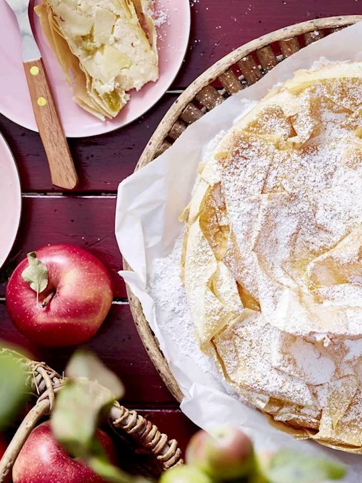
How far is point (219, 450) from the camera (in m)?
0.615
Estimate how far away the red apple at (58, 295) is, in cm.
88.2
